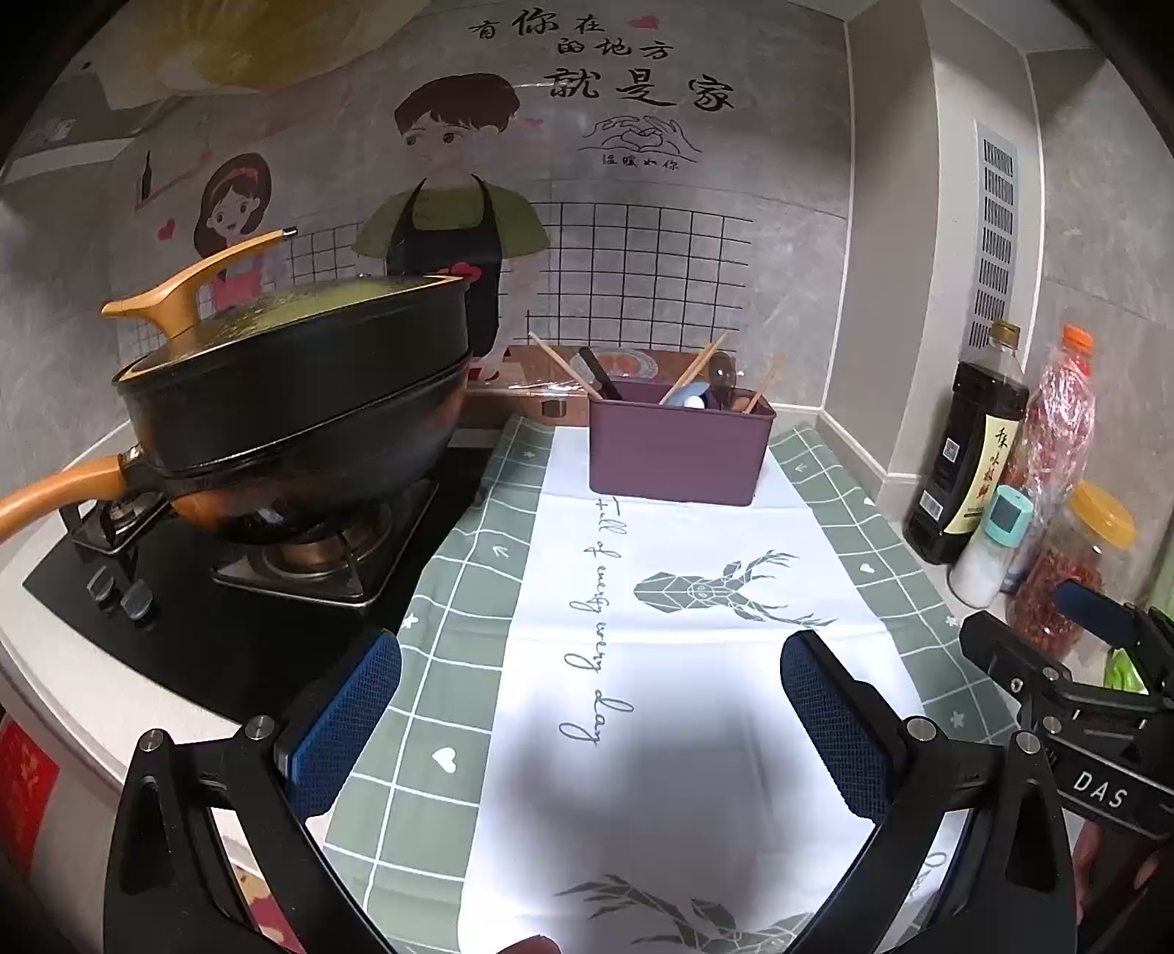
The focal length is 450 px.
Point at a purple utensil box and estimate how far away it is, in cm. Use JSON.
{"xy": [695, 455], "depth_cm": 44.6}
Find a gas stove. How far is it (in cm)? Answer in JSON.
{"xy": [230, 627], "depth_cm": 27.9}
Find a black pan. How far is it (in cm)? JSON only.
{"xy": [283, 412], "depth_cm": 20.8}
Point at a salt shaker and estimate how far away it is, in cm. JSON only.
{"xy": [972, 564], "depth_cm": 32.0}
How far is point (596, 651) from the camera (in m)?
0.297
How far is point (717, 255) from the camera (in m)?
0.505
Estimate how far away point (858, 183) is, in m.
0.411
